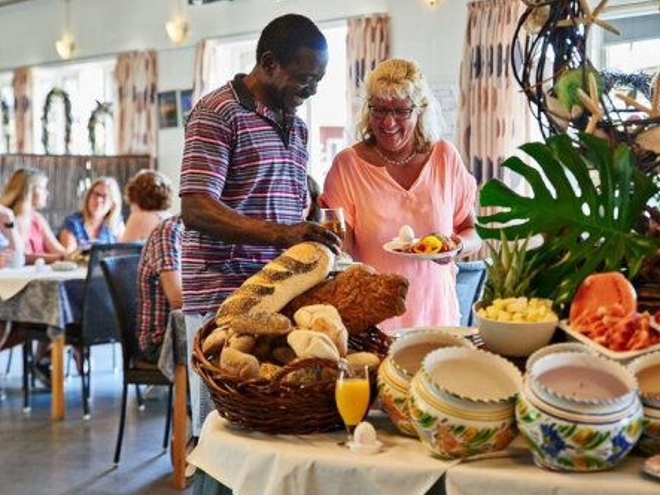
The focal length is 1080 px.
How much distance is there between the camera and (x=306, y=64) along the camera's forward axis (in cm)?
273

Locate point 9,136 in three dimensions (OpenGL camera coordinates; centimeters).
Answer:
(-426, 148, -1461)

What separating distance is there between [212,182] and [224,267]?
0.23 metres

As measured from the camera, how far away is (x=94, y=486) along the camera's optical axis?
187 inches

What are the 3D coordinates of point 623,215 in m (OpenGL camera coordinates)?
(0.58, 0.06, -2.11)

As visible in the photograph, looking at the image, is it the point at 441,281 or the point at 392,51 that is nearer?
the point at 441,281

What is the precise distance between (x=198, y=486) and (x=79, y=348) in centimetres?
433

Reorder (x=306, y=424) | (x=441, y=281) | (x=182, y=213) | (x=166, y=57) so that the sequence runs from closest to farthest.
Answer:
(x=306, y=424), (x=182, y=213), (x=441, y=281), (x=166, y=57)

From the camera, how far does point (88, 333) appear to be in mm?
6079

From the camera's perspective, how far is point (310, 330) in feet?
6.60

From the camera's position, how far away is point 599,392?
68.4 inches

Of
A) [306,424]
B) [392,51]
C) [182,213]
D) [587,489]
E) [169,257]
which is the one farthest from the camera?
[392,51]

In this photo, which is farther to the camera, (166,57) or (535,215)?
(166,57)

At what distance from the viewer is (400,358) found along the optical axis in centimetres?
199

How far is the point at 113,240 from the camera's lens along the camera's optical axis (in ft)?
25.9

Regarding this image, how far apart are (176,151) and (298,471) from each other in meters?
9.96

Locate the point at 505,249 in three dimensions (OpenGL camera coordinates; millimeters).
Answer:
(349, -4, -2146)

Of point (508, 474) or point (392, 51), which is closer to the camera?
point (508, 474)

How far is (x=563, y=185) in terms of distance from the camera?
7.13 ft

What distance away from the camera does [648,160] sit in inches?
85.7

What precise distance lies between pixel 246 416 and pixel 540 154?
0.81 m

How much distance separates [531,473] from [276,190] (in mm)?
1400

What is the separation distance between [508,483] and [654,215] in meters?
0.75
